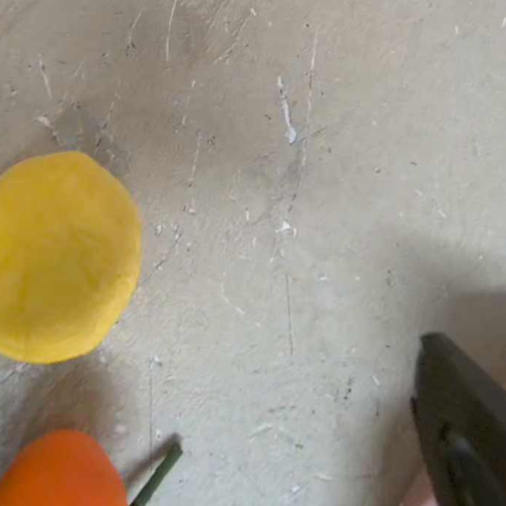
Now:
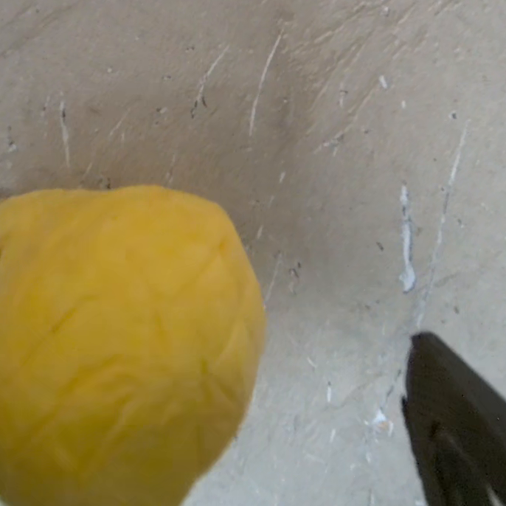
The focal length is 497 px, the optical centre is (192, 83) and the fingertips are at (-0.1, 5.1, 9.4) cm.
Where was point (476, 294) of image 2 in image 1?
[342, 138]
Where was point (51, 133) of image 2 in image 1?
[37, 80]
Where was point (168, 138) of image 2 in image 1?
[113, 71]
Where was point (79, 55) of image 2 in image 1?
[46, 30]
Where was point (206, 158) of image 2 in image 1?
[140, 80]
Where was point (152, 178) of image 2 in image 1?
[106, 97]
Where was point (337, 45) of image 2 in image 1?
out of view
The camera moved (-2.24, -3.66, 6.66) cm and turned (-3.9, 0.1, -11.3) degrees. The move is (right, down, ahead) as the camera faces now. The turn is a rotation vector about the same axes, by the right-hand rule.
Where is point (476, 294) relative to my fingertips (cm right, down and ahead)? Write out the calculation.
In image 1: (342, 138)
Lens distortion: small
With the camera's turn undone = (342, 138) rotated by (3.9, -0.1, 11.3) degrees = (330, 132)
Parallax in y = 132 - 294 = -162 px
Pixels from centre = 132 - 83 = 49 px
Depth = (focal length * move down - pixels from centre * move ahead) / parallax = (497 * (-3.66) - 49 * 6.66) / (-162) = (-1819.02 - 326.34) / (-162) = -2145.36 / (-162) = 13.2 cm
Right of the camera: about 7.5 cm
Down from the camera: about 5.3 cm
From the fingertips = (right, down, depth) - fingertips = (7.5, 5.3, 13.2) - (-0.1, 5.1, 9.4) = (7.6, 0.2, 3.8) cm
Would closing now pinch that exact spot? no
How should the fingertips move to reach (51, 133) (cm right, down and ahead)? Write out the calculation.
In image 1: (37, 80)
Lens distortion: small
With the camera's turn undone = (37, 80) rotated by (3.9, -0.1, 11.3) degrees = (42, 16)
Parallax in y = 16 - 133 = -117 px
Pixels from centre = 16 - 83 = -67 px
Depth = (focal length * move down - pixels from centre * move ahead) / parallax = (497 * (-3.66) - (-67) * 6.66) / (-117) = (-1819.02 - (-446.22)) / (-117) = -1372.8 / (-117) = 11.7 cm
Right of the camera = (x - centre x) * depth / focal length = (51 - 192) * 11.7 / 497 = -3.3 cm
Down from the camera = (y - centre y) * depth / focal length = (133 - 83) * 11.7 / 497 = 1.2 cm
From the fingertips = (right, down, depth) - fingertips = (-3.3, 1.2, 11.7) - (-0.1, 5.1, 9.4) = (-3.2, -3.9, 2.3) cm
Would closing now pinch that exact spot? no
